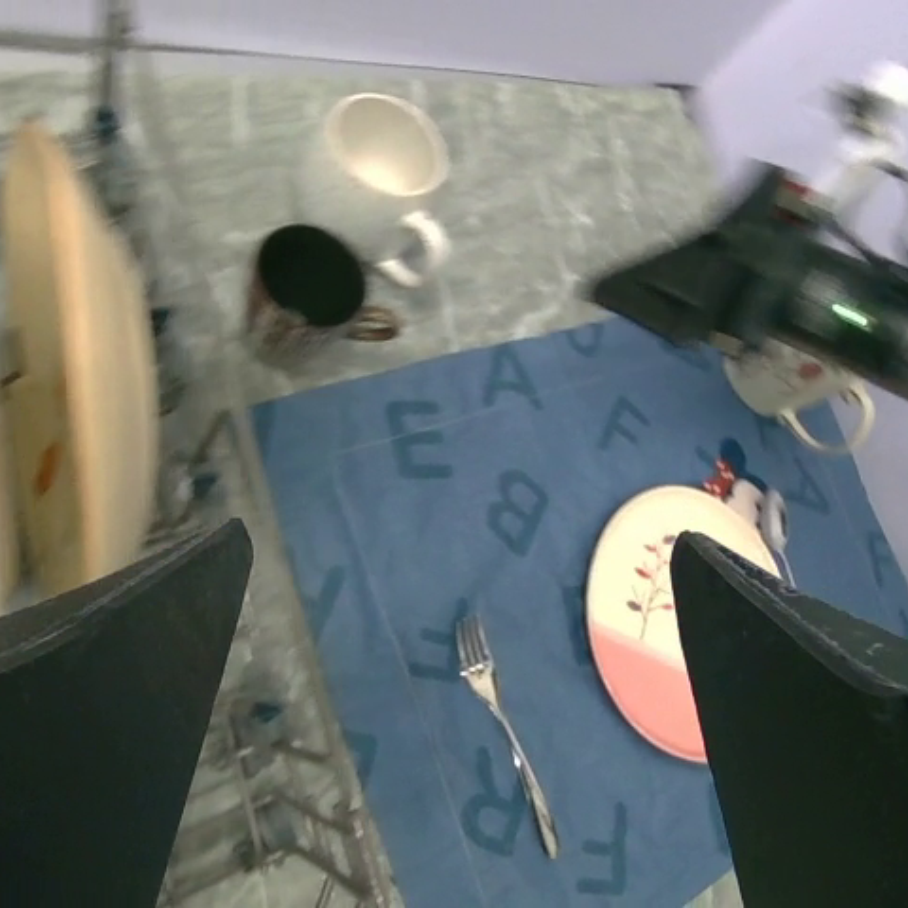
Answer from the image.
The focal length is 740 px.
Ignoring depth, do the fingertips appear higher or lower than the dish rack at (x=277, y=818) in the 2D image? higher
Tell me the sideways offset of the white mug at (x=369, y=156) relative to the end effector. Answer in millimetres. 81 millimetres left
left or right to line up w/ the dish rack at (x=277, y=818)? left
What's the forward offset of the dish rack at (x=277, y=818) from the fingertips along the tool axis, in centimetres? 2.3 centimetres
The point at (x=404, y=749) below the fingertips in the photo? yes
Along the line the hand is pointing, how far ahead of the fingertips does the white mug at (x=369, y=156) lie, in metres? 0.404 metres
